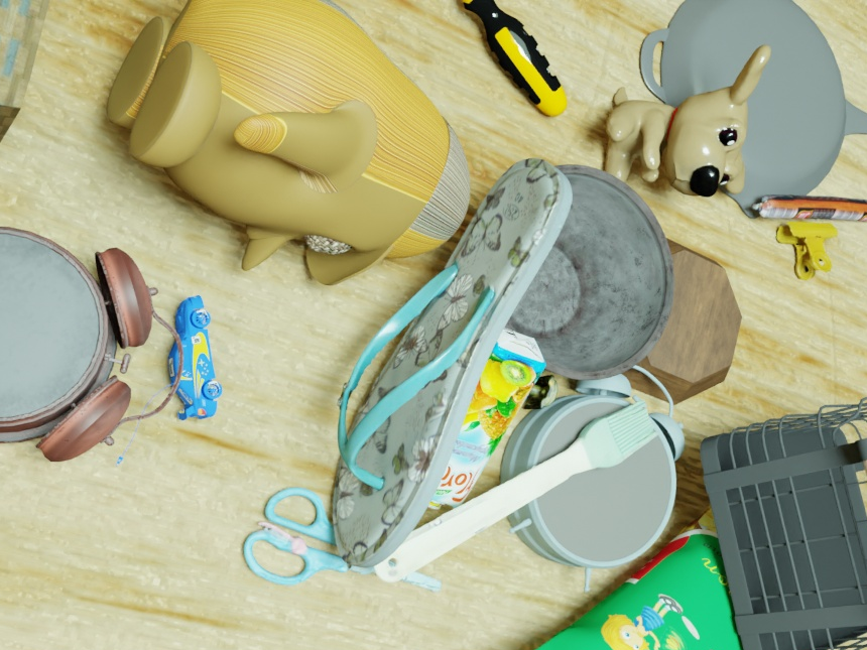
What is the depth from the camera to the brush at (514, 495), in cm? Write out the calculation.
Edge pixels: (374, 567), (650, 418)
Real size across the view: about 20.4 cm
Apparent size = sqrt((650 - 374)^2 + (567 - 418)^2) = 314 px
Focal length: about 930 px
Depth = focal length * real size / apparent size = 930 * 20.4 / 314 = 60.4 cm
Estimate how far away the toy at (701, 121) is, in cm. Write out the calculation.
Edge pixels: (605, 120), (748, 120)
Real size across the view: about 10.5 cm
Apparent size = 748 - 605 = 143 px
Depth = focal length * real size / apparent size = 930 * 10.5 / 143 = 68.3 cm
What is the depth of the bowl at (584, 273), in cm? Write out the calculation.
Edge pixels: (630, 186), (568, 378)
Real size across the view: about 14.0 cm
Apparent size = sqrt((630 - 568)^2 + (378 - 186)^2) = 202 px
Depth = focal length * real size / apparent size = 930 * 14.0 / 202 = 64.5 cm
